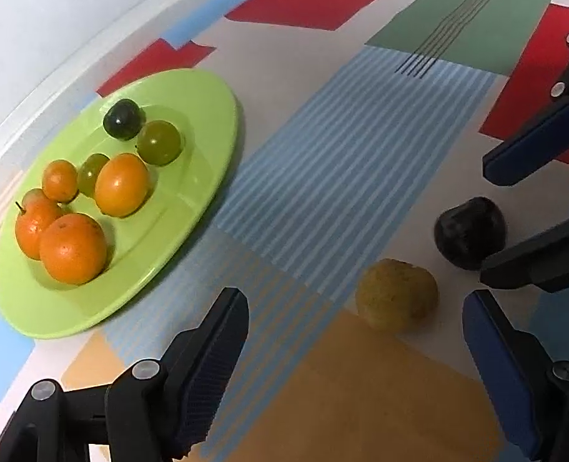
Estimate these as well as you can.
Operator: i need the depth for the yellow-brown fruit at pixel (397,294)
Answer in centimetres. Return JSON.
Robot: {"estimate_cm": 12.1}
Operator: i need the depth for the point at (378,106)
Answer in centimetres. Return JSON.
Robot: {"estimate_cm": 20.6}
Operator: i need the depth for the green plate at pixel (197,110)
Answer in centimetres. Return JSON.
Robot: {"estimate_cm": 24.3}
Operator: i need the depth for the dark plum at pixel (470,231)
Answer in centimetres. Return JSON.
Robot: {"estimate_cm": 12.4}
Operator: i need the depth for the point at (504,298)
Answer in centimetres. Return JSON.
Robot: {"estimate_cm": 12.6}
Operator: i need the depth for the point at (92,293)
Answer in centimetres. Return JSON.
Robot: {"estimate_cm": 18.3}
